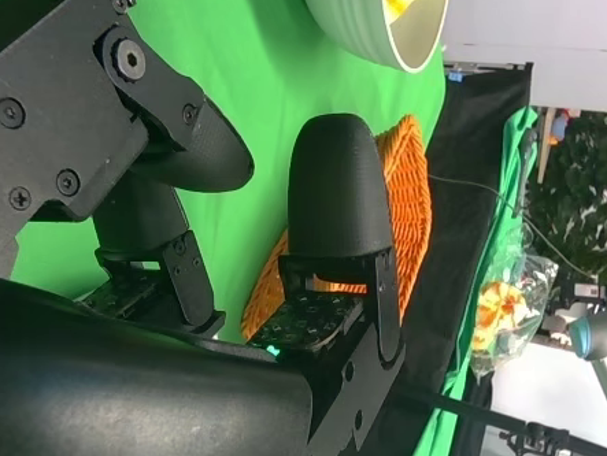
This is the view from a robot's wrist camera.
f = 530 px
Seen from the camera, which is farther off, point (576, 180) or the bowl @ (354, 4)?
The farther one is point (576, 180).
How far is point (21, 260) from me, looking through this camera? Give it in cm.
Estimated at 25.8 cm.
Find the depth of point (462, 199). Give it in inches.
It's about 43.7 in away.
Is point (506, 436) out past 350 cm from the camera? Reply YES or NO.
NO.
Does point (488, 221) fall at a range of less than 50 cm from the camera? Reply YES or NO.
NO.
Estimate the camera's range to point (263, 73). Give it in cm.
42.3 cm.
